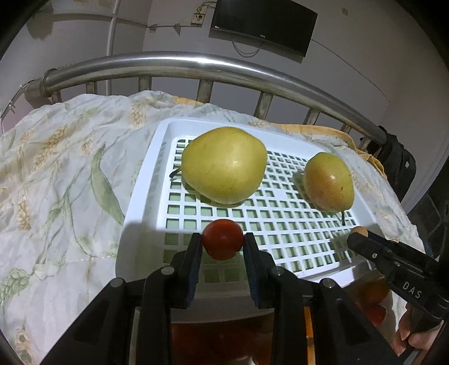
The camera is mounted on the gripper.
If the camera pans left, will the small brown fruit at (358,231) drift toward the middle of the frame?
no

If the small brown fruit at (358,231) were stacked directly on top of the small red fruit at (222,239), which way would the small brown fruit at (358,231) have to shift sideways in the image: right or left?
left

